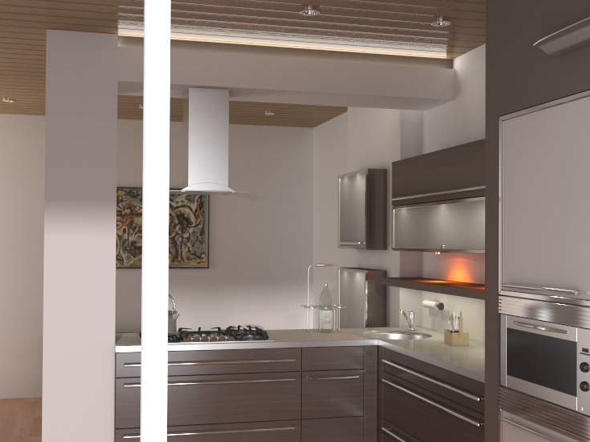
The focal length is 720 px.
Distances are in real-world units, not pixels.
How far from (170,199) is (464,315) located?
138 inches

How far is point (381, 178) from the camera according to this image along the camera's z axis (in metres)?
5.34

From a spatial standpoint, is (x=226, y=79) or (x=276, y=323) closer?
(x=226, y=79)

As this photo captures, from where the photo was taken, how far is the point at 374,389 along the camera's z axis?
4423 millimetres

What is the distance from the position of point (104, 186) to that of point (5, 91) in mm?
2183

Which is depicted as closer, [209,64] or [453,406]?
[453,406]

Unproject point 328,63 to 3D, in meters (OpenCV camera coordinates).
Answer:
(0.21, -0.98, 4.48)

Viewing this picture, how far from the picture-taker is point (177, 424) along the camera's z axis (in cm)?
407

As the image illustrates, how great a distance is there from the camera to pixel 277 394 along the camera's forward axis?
425cm

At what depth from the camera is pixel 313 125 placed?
738cm

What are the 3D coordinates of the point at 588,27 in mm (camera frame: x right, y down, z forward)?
(984, -649, 2482)

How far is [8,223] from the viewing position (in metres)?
6.64

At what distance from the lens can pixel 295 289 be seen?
744cm

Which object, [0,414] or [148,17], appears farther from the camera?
[0,414]

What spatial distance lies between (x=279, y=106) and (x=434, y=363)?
3.24 m

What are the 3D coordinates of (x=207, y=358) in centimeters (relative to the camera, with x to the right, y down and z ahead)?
(-51, 80, 413)

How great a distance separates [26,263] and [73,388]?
304 cm

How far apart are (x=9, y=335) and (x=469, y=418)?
479 centimetres

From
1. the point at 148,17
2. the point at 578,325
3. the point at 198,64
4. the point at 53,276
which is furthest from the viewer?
the point at 198,64

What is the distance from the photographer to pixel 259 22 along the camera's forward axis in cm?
393

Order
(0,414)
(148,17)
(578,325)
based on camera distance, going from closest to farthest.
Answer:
(148,17), (578,325), (0,414)

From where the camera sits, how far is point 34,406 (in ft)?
20.7

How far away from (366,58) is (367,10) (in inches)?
33.3
